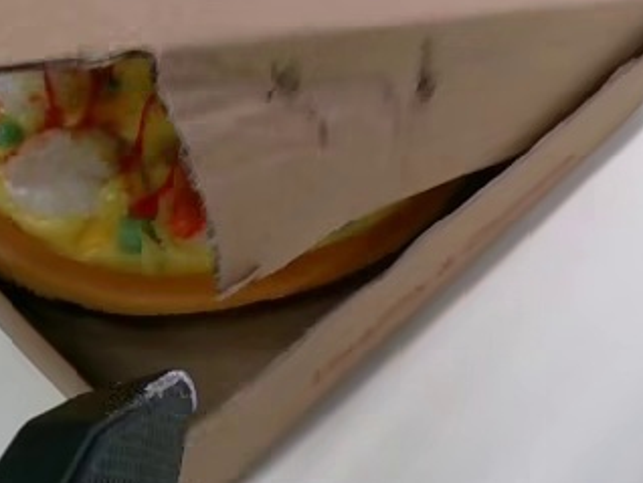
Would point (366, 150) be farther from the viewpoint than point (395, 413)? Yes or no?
No

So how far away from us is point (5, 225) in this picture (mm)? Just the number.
208

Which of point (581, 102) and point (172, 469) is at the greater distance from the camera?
point (581, 102)

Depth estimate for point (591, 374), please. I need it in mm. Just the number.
191

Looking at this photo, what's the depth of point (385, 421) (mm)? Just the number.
190

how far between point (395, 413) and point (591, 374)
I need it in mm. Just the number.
50

